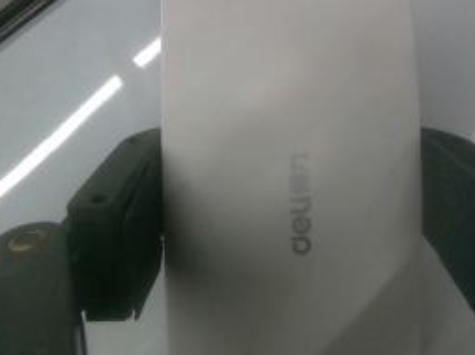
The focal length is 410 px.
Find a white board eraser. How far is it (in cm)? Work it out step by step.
Pixel: (292, 127)
Edge pixels: (163, 142), (417, 142)
Apparent size = 417 - 163 = 254 px
True size: about 6.1 cm
Depth = focal length * true size / apparent size = 410 * 6.1 / 254 = 9.8 cm
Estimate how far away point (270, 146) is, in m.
0.095
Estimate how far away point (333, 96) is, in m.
0.098
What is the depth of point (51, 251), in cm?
6.4
